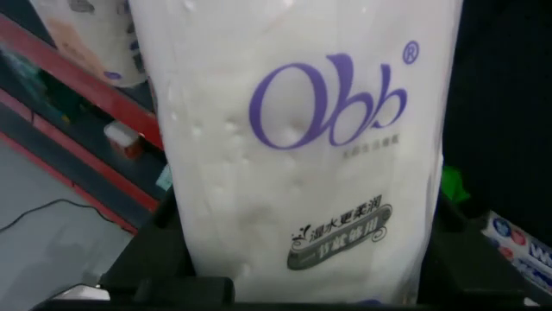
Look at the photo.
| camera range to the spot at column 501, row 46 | 37.6 centimetres. |
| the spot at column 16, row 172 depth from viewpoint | 118.5 centimetres. |
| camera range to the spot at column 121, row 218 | 108.8 centimetres. |
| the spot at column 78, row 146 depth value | 80.4 centimetres. |
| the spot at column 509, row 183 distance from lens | 45.1 centimetres. |
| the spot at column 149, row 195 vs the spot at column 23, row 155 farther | The spot at column 23, row 155. |
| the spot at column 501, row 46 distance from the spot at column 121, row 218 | 119.9 centimetres. |
